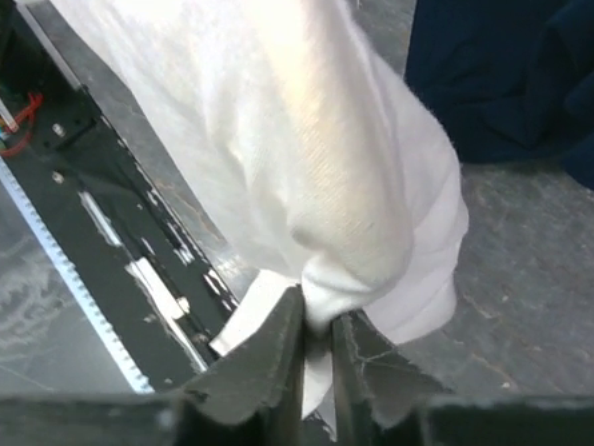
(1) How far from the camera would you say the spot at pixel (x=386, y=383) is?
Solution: 8 cm.
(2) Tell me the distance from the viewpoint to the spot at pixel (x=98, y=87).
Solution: 59 cm.
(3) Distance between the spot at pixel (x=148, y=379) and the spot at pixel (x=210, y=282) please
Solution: 11 cm.
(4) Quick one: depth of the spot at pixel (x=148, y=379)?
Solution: 50 cm.
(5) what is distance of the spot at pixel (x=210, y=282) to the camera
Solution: 52 cm.
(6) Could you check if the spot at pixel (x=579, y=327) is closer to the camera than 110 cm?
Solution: Yes.
